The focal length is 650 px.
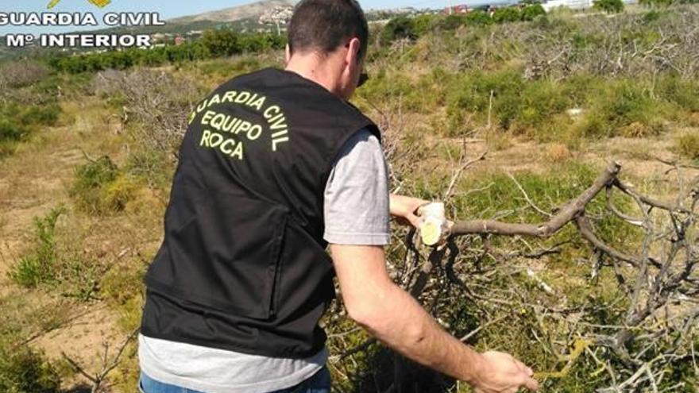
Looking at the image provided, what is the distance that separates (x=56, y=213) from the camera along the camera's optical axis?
215 inches

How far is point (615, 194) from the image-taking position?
15.6 feet

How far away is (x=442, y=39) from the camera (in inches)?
707

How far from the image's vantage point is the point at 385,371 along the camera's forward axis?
2.90m

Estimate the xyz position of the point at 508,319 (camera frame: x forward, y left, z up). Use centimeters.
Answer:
(272, -67, -52)

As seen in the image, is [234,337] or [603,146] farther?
[603,146]

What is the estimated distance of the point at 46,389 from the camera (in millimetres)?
3307

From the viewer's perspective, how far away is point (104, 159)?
26.1 ft

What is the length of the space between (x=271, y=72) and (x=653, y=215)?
3442mm

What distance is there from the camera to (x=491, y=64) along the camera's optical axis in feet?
45.4

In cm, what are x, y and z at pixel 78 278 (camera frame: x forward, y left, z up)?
(484, 202, -61)

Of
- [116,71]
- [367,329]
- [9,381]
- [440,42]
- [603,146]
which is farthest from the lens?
[116,71]

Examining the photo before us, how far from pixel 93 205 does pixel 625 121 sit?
20.5ft

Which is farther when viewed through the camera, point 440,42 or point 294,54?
point 440,42

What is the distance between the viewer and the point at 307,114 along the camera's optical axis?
1.31 meters

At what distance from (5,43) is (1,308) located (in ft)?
114

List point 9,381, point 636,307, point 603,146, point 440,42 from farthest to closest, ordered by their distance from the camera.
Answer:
point 440,42 > point 603,146 > point 9,381 > point 636,307

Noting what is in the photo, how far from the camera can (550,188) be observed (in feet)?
16.8

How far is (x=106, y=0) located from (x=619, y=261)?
21812mm

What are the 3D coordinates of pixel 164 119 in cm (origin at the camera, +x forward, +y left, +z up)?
(716, 204, 85)

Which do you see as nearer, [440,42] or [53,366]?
[53,366]

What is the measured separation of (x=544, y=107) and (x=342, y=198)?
813 cm

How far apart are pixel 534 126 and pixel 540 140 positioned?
359mm
